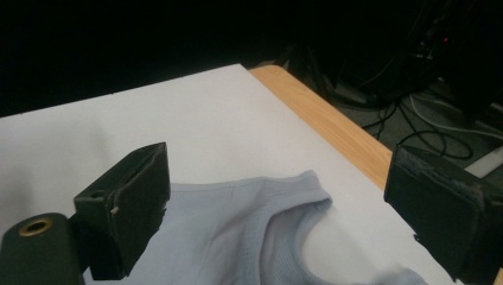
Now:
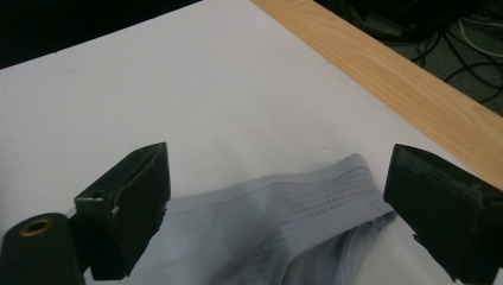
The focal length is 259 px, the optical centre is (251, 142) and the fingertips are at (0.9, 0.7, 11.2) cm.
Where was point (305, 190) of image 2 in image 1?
[279, 185]
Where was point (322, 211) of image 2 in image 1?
[289, 195]
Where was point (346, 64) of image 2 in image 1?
[312, 121]
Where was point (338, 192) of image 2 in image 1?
[298, 187]
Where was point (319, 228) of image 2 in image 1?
[287, 202]
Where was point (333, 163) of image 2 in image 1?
[297, 175]
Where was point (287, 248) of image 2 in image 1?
[269, 210]
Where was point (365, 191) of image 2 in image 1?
[313, 187]
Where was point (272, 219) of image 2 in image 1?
[261, 197]
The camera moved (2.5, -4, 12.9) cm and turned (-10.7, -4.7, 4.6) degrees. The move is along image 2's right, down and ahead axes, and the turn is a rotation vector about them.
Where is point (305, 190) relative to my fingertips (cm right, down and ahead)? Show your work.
Match in image 1: (279, 185)
Lens distortion: small
Without the rotation = (279, 185) rotated by (10.7, 4.7, -4.6) degrees = (302, 133)
Disparity in y = 133 - 190 = -57 px
Pixels from centre = 133 - 142 = -9 px
Depth = (focal length · move down - pixels from centre · move ahead) / disparity = (259 · (-4) - (-9) · 12.9) / (-57) = (-1036 - (-116.1)) / (-57) = -919.9 / (-57) = 16.1 cm
Right of the camera = (x - centre x) · depth / focal length = (305 - 251) · 16.1 / 259 = 3.4 cm
Down from the camera = (y - centre y) · depth / focal length = (190 - 142) · 16.1 / 259 = 3.0 cm
From the fingertips = (right, down, depth) - fingertips = (3.4, 3.0, 16.1) - (0.9, 0.7, 11.2) = (2.5, 2.3, 4.9) cm
Would the fingertips close on that exact spot? no
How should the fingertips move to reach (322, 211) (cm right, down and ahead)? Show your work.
Match in image 1: (289, 195)
Lens distortion: small
Without the rotation = (289, 195) rotated by (10.7, 4.7, -4.6) degrees = (312, 142)
Disparity in y = 142 - 211 = -69 px
Pixels from centre = 142 - 142 = 0 px
Depth = (focal length · move down - pixels from centre · move ahead) / disparity = (259 · (-4) - 0 · 12.9) / (-69) = (-1036 - 0) / (-69) = -1036 / (-69) = 15.0 cm
Right of the camera = (x - centre x) · depth / focal length = (322 - 251) · 15.0 / 259 = 4.1 cm
Down from the camera = (y - centre y) · depth / focal length = (211 - 142) · 15.0 / 259 = 4.0 cm
From the fingertips = (right, down, depth) - fingertips = (4.1, 4.0, 15.0) - (0.9, 0.7, 11.2) = (3.2, 3.3, 3.8) cm
Would the fingertips close on that exact spot? no
